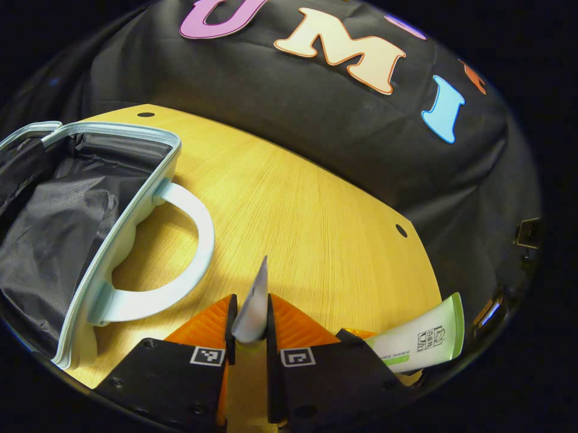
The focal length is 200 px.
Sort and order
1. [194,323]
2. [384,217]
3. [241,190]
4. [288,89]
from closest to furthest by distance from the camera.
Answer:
[194,323] < [241,190] < [288,89] < [384,217]

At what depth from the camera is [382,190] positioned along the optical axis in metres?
0.574

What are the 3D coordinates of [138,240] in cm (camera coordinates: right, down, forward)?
(-15.1, 2.8, 15.1)

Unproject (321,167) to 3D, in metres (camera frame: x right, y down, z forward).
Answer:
(0.105, -0.173, 0.585)

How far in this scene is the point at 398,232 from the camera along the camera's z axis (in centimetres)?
50.5

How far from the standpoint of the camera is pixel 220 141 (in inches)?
16.02

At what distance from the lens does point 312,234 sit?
301 mm

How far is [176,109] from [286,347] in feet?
2.391

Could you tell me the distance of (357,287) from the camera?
262 mm

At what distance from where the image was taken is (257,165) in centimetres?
38.9

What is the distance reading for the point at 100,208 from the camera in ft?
0.432

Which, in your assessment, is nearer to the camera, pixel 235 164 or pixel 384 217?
pixel 235 164

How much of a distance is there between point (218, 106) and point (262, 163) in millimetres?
284

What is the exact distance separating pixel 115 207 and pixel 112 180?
56mm

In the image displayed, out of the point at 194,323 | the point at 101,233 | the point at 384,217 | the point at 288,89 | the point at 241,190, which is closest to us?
the point at 194,323

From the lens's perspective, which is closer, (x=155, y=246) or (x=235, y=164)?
(x=155, y=246)

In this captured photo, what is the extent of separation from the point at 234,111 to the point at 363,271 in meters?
0.558

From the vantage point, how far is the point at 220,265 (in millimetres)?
188

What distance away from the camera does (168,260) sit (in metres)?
0.156

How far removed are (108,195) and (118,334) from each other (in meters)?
0.170

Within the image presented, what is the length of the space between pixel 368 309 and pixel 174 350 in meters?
0.266

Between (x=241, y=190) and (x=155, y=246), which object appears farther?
(x=241, y=190)

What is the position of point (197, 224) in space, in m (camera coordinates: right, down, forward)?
(-0.077, 0.008, 0.149)
